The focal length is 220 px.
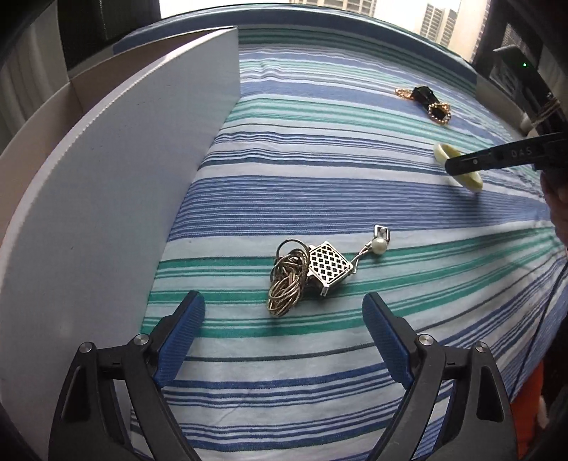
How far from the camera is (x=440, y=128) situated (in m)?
0.244

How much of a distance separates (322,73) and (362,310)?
1.190 feet

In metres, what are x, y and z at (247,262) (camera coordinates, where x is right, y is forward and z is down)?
(-0.020, 0.131, 0.017)

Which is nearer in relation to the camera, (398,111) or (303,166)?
(303,166)

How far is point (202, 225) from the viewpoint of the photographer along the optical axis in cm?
14.2

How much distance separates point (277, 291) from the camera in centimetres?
11.9

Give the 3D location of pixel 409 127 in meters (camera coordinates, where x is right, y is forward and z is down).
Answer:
(0.167, 0.226, -0.141)

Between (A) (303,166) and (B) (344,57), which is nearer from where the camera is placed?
(A) (303,166)

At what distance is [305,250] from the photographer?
0.432ft

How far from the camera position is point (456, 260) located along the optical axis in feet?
0.450

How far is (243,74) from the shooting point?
0.276 metres

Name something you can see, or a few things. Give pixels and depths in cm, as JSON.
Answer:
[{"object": "striped cloth", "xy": [320, 184], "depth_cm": 16.4}]

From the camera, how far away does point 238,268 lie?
0.128 m

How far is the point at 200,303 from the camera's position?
4.20 inches

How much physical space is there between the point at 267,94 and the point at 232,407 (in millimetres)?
309

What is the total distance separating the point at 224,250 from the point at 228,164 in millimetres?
78

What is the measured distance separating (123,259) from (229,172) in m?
0.104

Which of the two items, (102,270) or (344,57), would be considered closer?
(102,270)
